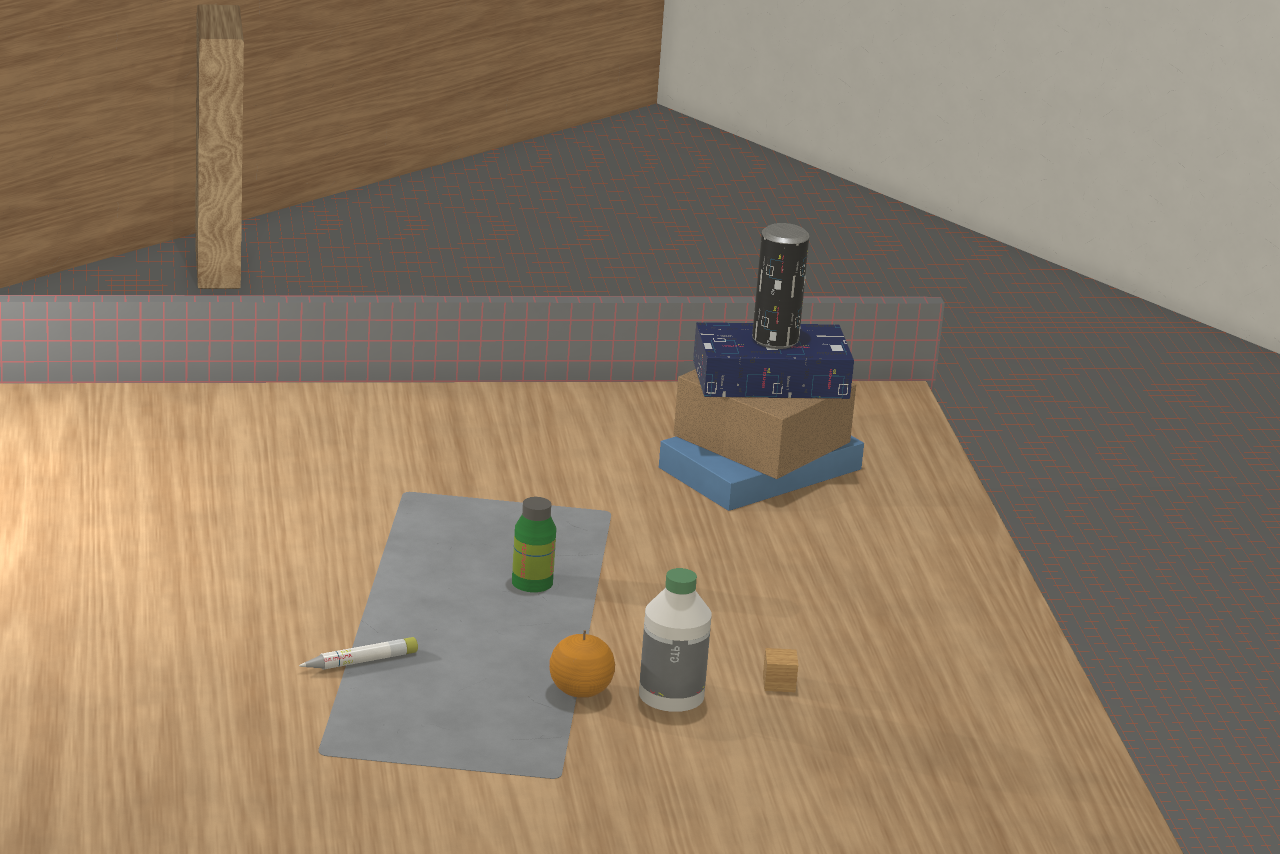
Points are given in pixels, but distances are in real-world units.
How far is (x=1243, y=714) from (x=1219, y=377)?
4.209ft

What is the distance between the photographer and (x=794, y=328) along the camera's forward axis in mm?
3449

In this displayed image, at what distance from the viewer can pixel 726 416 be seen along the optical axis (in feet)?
11.352

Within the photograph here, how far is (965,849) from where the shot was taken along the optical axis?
2857 millimetres

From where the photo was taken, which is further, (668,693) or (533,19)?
(533,19)

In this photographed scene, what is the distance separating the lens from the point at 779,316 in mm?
3435

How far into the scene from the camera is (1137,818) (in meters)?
2.925

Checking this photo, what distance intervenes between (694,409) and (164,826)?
929 mm

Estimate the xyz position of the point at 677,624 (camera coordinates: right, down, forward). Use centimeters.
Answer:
(3.7, 19.3, 300.3)

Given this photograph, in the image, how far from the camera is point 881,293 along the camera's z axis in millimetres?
6203

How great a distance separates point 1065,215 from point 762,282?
9.945 feet

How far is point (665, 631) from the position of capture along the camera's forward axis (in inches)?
118.35

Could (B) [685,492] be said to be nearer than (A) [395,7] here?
Yes

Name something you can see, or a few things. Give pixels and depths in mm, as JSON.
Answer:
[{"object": "box", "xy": [771, 368], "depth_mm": 3438}, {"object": "bottle", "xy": [534, 547], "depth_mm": 3216}]

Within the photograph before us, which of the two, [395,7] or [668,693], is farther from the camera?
[395,7]

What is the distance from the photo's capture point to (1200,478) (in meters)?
5.539

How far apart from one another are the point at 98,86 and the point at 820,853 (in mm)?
3481

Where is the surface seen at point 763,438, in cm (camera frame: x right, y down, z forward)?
(13.8, 1.3, 343.4)
